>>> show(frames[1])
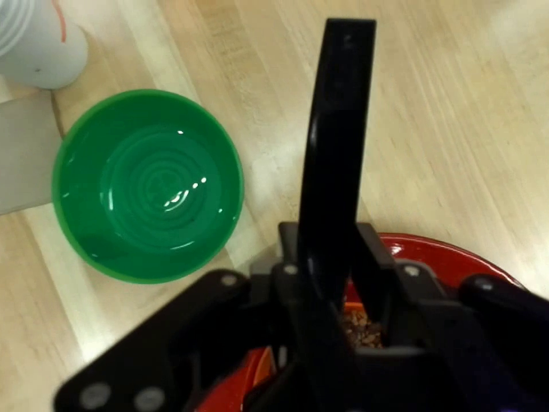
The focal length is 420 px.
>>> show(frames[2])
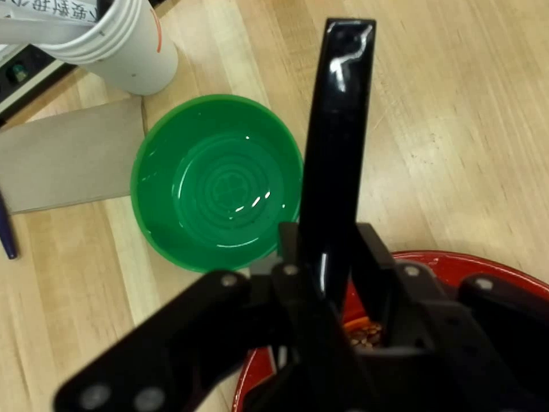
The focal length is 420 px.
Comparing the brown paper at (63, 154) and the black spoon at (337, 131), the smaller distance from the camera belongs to the black spoon.
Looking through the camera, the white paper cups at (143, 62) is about 298 mm away.
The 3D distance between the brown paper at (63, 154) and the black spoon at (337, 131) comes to 291 mm.
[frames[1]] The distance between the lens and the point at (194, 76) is 310 mm.
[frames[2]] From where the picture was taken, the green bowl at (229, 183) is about 318 mm away.
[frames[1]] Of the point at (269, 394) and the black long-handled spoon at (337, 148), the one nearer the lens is the point at (269, 394).
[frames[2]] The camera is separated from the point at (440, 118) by 309 mm.
